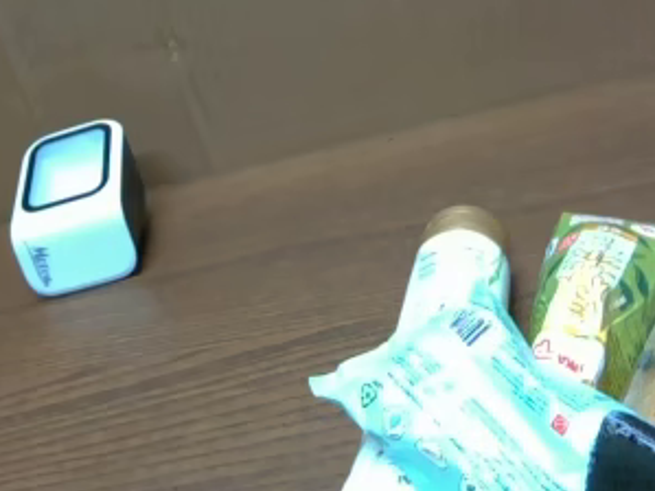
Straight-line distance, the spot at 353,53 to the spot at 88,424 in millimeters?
362 millimeters.
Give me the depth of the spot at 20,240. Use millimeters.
501 millimeters.
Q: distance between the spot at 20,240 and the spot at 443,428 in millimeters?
367 millimeters.
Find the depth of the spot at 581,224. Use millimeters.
357 millimeters.
